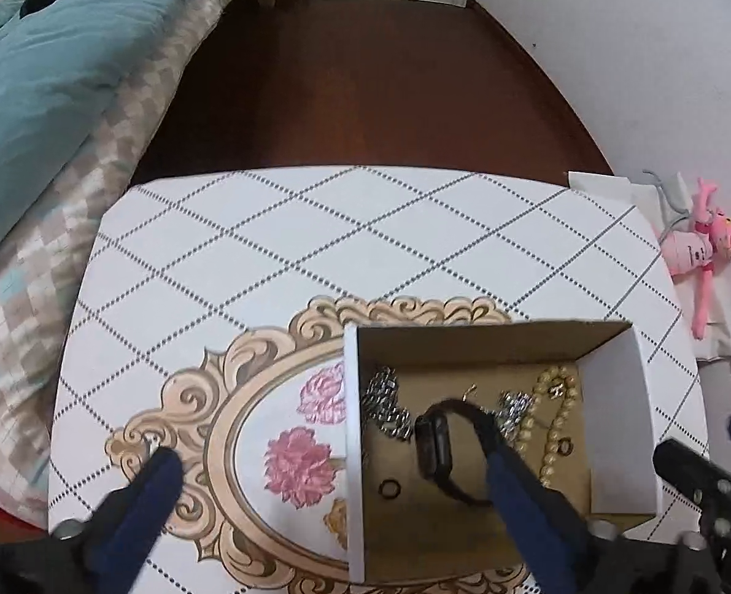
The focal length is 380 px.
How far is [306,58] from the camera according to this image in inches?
46.76

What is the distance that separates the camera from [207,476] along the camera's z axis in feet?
0.65

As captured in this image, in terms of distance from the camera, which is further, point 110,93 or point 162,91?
point 162,91

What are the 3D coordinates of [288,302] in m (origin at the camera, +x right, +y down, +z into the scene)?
(-0.053, 0.003, 0.257)

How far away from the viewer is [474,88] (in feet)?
3.84

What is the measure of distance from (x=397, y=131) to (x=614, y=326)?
0.95 m

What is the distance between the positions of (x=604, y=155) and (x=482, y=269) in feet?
3.38

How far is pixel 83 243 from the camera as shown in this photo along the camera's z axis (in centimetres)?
29.6

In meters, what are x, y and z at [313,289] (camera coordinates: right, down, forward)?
(-0.036, -0.006, 0.262)

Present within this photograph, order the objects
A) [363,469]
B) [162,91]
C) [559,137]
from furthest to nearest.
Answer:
[559,137]
[162,91]
[363,469]

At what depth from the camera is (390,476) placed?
0.683ft

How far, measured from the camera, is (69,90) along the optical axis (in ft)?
0.81

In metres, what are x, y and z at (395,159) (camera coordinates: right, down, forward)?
(0.084, -0.366, 0.954)

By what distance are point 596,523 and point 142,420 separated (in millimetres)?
254

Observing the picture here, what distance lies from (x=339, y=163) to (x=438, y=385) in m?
0.81

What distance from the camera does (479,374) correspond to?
0.786 feet

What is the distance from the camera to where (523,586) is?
17.8 cm

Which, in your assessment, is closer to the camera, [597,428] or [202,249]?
[597,428]

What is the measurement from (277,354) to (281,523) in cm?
10.8

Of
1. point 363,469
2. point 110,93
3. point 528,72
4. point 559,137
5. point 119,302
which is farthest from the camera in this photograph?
point 528,72

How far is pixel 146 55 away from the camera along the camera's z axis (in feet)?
1.24

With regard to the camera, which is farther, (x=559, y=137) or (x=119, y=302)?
(x=559, y=137)

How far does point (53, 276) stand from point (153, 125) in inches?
10.23
